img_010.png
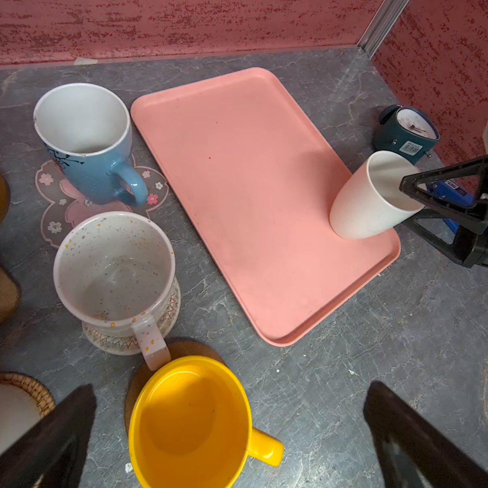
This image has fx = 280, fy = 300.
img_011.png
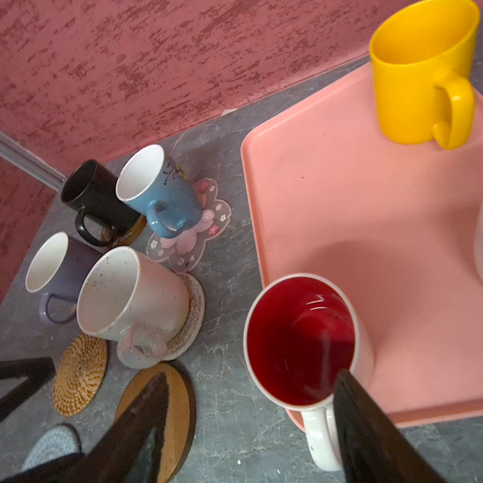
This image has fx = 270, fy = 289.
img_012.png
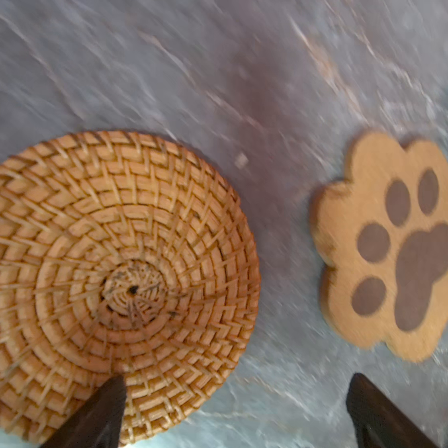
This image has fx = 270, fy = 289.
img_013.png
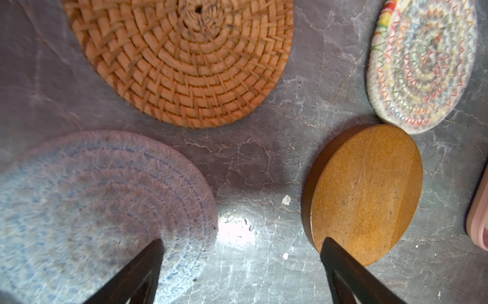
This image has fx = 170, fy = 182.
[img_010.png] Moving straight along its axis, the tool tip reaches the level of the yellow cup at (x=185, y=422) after 0.102 m.
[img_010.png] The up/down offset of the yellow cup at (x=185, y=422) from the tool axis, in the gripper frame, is 0.173 m down.
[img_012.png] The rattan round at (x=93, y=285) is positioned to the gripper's left.
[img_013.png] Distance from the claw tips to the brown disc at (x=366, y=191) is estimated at 0.102 m.
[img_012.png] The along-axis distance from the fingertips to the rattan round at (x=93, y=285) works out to 0.014 m.
